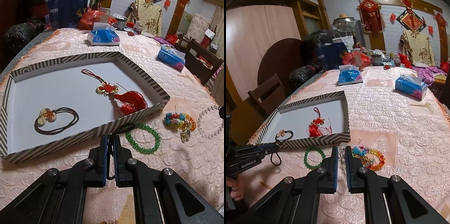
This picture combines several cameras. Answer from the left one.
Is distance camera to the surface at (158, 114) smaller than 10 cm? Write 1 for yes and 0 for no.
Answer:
0
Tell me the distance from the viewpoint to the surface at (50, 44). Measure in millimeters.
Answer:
408 mm
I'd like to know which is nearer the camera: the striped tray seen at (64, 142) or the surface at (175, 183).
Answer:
the surface at (175, 183)
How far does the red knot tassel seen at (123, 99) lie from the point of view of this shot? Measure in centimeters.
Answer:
21.8 cm
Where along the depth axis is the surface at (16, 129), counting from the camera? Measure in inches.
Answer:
6.4 in
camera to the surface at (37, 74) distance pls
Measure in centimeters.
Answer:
25.8 cm
